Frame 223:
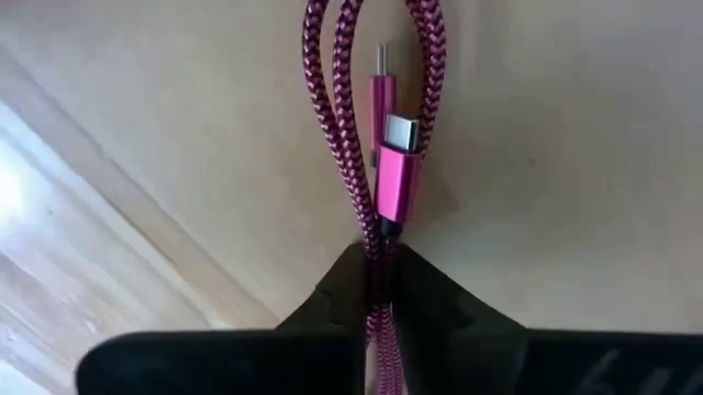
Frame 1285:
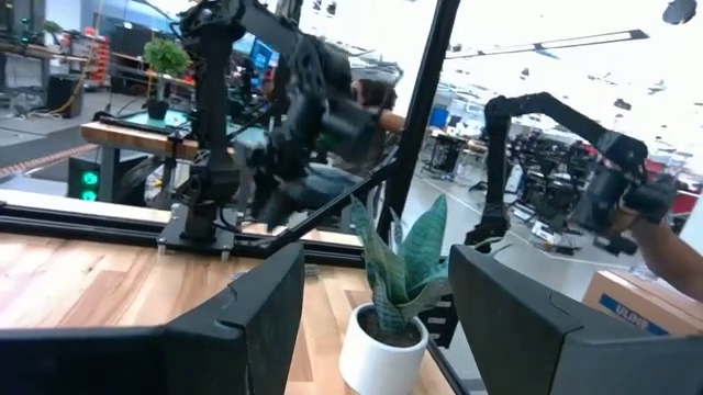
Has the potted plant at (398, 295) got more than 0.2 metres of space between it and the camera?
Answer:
yes
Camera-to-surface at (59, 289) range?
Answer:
From where the picture was taken, the surface at (59, 289) is about 0.476 metres away.
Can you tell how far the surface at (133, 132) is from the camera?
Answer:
The surface at (133, 132) has a depth from the camera of 1.539 metres.
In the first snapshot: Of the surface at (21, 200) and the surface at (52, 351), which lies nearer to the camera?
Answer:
In the depth comparison of the surface at (21, 200) and the surface at (52, 351), the closer one is the surface at (21, 200).
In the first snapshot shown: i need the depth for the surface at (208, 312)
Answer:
The surface at (208, 312) is at a depth of 0.126 metres.
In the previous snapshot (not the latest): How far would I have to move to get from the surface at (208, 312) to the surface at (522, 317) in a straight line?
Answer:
Between the surface at (208, 312) and the surface at (522, 317), the distance is 0.111 metres.
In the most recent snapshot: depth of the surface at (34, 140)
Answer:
Measured from the camera, the surface at (34, 140) is 3.683 metres away.
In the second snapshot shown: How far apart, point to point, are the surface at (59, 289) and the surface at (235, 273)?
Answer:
The actual distance between the surface at (59, 289) and the surface at (235, 273) is close to 0.239 metres.
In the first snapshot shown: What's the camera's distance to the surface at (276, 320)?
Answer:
The surface at (276, 320) is at a depth of 0.127 metres.
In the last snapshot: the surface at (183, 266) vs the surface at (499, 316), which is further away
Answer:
Between the surface at (499, 316) and the surface at (183, 266), the one that lies farther from the camera is the surface at (183, 266).
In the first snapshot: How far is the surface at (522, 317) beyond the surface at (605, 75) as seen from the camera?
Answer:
Along the optical axis, the surface at (522, 317) is offset behind the surface at (605, 75) by 0.033 metres.
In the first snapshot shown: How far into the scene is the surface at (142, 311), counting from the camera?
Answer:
The camera depth at the surface at (142, 311) is 0.126 metres.
